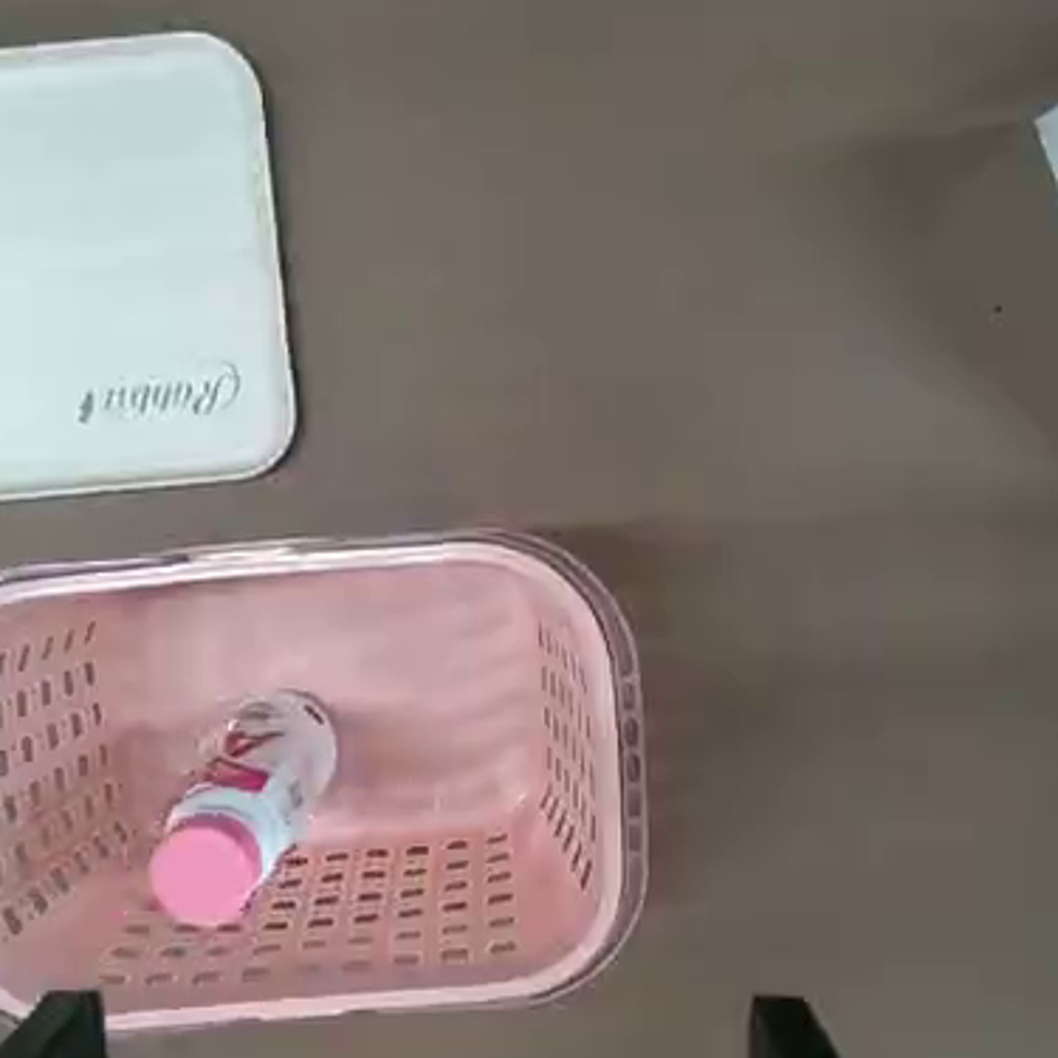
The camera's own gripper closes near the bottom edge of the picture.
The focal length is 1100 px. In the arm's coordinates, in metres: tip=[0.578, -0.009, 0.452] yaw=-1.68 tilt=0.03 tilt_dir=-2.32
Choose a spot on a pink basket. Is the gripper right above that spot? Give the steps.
Pink basket: at (466, 873)
Where the gripper would land: (471, 630)
Offset right in the image ≈ -0.003 m
Offset up in the image ≈ -0.119 m
Image right, in the arm's axes = (cos(yaw), sin(yaw)) = (cos(-1.68), sin(-1.68)) = (-0.109, -0.994)
Image up, in the arm's axes = (-sin(yaw), cos(yaw)) = (0.994, -0.109)
Move = offset right × image right + offset up × image up = -0.003 × (-0.109, -0.994) + (-0.119) × (0.994, -0.109) = (-0.118, 0.016) m
New position = tip + move = (0.578, -0.009) + (-0.118, 0.016) = (0.460, 0.007) m
Distance to move = √((-0.118)² + 0.016²) = 0.119 m
Lined up (within 0.02 m)? 0.119 ≥ 0.02, so no
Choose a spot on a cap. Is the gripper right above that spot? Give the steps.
Cap: at (210, 859)
Where the gripper would land: (471, 630)
Offset right in the image ≈ -0.097 m
Offset up in the image ≈ -0.063 m
Image right, in the arm's axes = (cos(yaw), sin(yaw)) = (cos(-1.68), sin(-1.68)) = (-0.109, -0.994)
Image up, in the arm's axes = (-sin(yaw), cos(yaw)) = (0.994, -0.109)
Move = offset right × image right + offset up × image up = -0.097 × (-0.109, -0.994) + (-0.063) × (0.994, -0.109) = (-0.052, 0.103) m
New position = tip + move = (0.578, -0.009) + (-0.052, 0.103) = (0.526, 0.094) m
Distance to move = √((-0.052)² + 0.103²) = 0.115 m
Lined up (within 0.02 m)? 0.115 ≥ 0.02, so no
